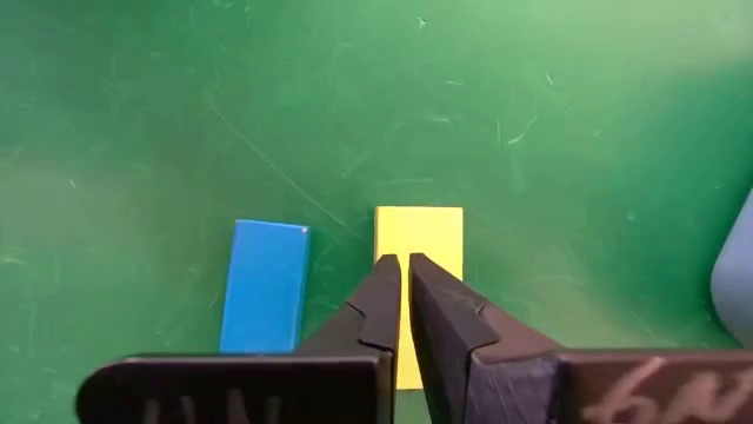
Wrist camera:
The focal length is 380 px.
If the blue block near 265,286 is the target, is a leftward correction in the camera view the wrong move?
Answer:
No
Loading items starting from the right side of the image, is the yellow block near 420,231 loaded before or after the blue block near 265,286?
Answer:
Before
